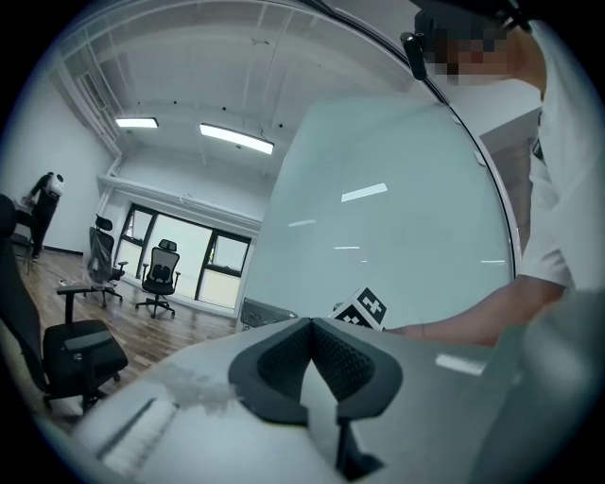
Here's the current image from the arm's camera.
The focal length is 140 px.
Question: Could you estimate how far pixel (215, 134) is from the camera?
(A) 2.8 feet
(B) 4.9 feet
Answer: (B) 4.9 feet

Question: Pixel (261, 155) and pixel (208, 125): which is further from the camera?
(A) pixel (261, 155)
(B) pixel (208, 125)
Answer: (A) pixel (261, 155)

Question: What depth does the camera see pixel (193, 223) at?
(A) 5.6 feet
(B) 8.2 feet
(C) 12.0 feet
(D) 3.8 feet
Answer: (B) 8.2 feet

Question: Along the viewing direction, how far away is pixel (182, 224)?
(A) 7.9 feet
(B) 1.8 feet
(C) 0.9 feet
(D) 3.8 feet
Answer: (A) 7.9 feet

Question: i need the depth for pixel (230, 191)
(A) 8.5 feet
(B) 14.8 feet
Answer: (A) 8.5 feet

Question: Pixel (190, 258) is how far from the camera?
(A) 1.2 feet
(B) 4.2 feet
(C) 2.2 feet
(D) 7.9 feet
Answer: (D) 7.9 feet

